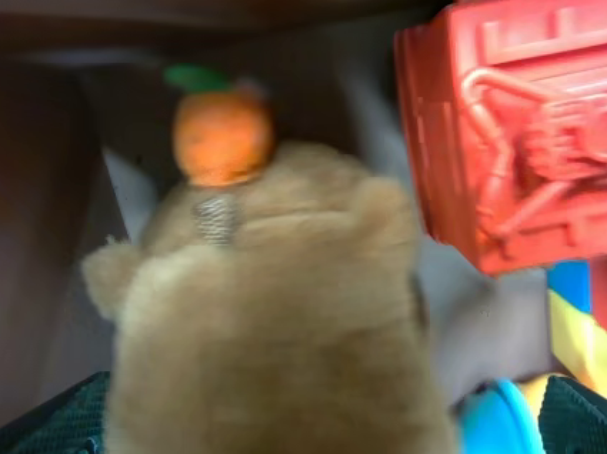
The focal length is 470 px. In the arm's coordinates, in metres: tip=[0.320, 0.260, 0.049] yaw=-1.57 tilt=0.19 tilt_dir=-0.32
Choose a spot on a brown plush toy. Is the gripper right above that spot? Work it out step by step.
Brown plush toy: pixel (273, 390)
Where the gripper would land: (333, 397)
Offset right in the picture: about -0.012 m
Offset up in the picture: about 0.007 m
Picture right, in the arm's axes = (cos(yaw), sin(yaw)) = (cos(-1.57), sin(-1.57)) = (0.001, -1.000)
Picture up, in the arm's axes = (-sin(yaw), cos(yaw)) = (1.000, 0.001)
Move = offset right * picture right + offset up * picture up = -0.012 * (0.001, -1.000) + 0.007 * (1.000, 0.001) = (0.007, 0.012) m
New position = tip + move = (0.320, 0.260) + (0.007, 0.012) = (0.327, 0.272) m
Length of the move = sqrt(0.007^2 + 0.012^2) = 0.014 m
Lined up (within 0.02 m)? 0.014 < 0.02, so yes
